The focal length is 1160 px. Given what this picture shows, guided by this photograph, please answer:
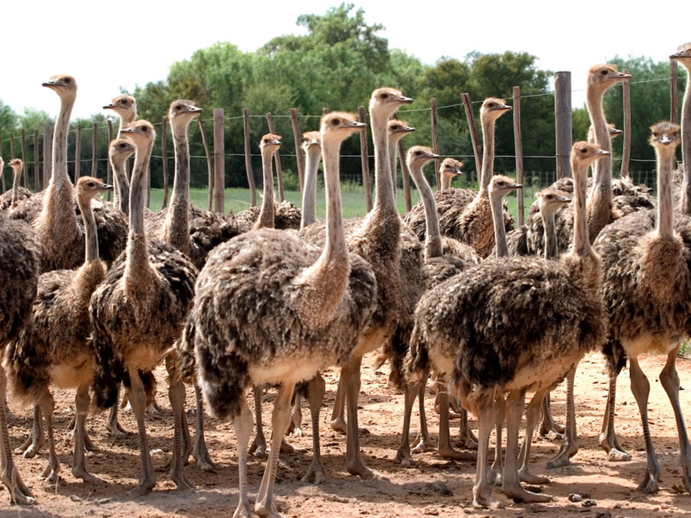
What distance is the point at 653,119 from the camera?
125 ft

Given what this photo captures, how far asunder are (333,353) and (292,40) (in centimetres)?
7556

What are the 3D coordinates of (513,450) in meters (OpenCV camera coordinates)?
(0.92, 1.06, 6.39)

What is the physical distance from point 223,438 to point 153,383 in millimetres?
1239

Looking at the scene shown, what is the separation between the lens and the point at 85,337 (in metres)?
6.92

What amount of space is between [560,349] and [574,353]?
0.37 feet

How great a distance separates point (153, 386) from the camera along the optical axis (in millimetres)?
7094

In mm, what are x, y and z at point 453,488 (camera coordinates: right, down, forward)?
(627, 1337, 6752)

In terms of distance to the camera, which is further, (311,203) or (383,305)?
(311,203)

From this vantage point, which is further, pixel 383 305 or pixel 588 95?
pixel 588 95

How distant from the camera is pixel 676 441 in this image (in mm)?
7804

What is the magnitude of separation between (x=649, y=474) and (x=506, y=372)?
1212 millimetres

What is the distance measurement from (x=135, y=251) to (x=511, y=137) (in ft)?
94.5

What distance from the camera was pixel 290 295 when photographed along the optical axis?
19.1 ft

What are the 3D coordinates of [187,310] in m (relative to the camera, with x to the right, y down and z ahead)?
(-0.92, 0.30, 6.79)

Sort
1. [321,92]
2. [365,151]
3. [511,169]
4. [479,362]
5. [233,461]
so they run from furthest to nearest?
[321,92]
[511,169]
[365,151]
[233,461]
[479,362]

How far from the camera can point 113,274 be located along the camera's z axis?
677 centimetres

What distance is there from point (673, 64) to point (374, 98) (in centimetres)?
395

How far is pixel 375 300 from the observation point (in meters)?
6.38

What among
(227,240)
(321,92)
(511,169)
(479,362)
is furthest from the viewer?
(321,92)

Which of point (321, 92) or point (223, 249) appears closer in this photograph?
point (223, 249)

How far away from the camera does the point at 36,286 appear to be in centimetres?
669

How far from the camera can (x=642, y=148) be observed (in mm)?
37348
